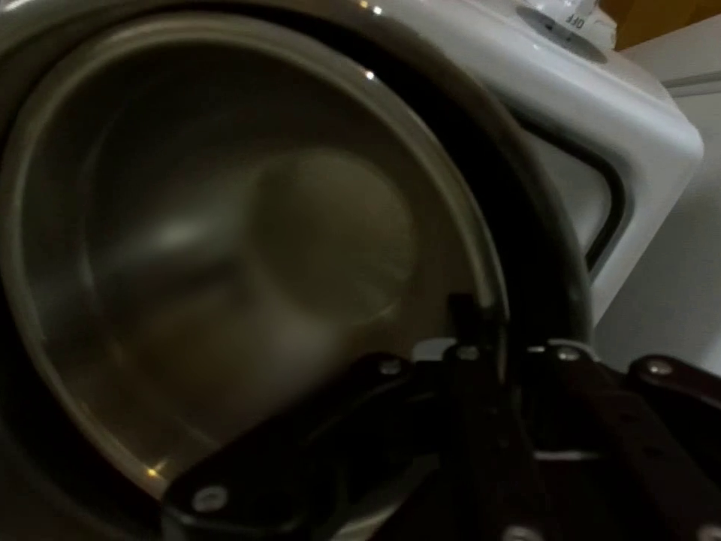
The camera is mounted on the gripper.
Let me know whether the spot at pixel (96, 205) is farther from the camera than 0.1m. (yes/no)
Yes.
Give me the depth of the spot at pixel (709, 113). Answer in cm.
Approx. 47.1cm.
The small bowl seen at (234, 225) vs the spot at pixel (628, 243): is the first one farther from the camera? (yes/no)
No.
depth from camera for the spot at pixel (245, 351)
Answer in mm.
Approx. 216mm.
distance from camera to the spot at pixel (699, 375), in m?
Approx. 0.116m.
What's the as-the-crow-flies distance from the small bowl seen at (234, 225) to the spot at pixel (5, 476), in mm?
Approx. 106mm.
